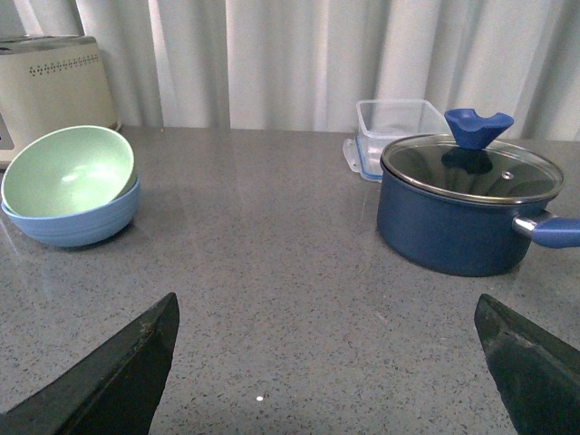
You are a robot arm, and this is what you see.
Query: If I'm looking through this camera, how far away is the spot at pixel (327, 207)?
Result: 476 millimetres
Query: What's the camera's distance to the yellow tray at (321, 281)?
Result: yellow tray not found
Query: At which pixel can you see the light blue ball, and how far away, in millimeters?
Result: not in this picture
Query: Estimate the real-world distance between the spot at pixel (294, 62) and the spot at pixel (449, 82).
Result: 314 millimetres
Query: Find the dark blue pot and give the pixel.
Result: (459, 212)
